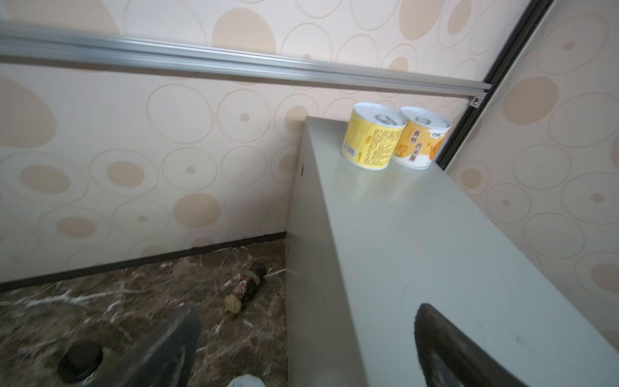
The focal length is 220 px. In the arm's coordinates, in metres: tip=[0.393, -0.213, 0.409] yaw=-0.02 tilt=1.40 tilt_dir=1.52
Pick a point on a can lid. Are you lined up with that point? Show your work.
Can lid: pixel (377, 113)
Spot straight below the gripper: (288, 365)
Error right in the picture ≈ 0.101 m
Error up in the picture ≈ 0.258 m
Picture right, in the arm's axes = (cos(yaw), sin(yaw)) = (cos(-0.02), sin(-0.02)) = (1.000, -0.020)
Picture up, in the arm's axes = (-sin(yaw), cos(yaw)) = (0.020, 1.000)
Move = error right * picture right + error up * picture up = 0.101 * (1.000, -0.020) + 0.258 * (0.020, 1.000) = (0.106, 0.256) m
Goal = tip + move = (0.393, -0.213) + (0.106, 0.256) = (0.499, 0.043) m
Distance to move = sqrt(0.106^2 + 0.256^2) = 0.277 m
Lined up (within 0.02 m)? 0.277 >= 0.02, so no
